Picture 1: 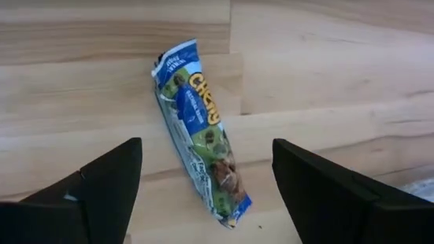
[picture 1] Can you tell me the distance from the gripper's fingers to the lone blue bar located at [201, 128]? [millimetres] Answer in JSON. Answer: {"estimate_mm": 43}
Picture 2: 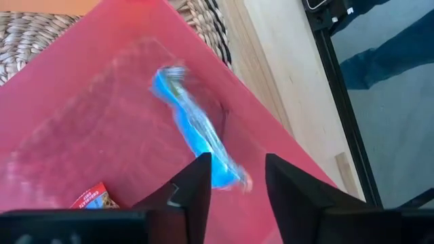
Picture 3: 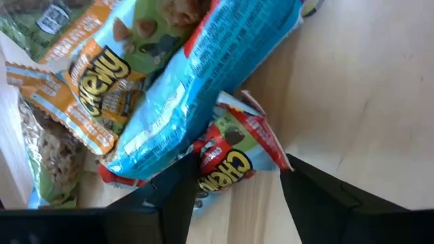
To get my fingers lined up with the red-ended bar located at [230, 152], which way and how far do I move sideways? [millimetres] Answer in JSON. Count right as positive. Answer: {"right_mm": -5}
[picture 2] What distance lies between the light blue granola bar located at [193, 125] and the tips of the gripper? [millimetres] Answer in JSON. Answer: {"estimate_mm": 74}
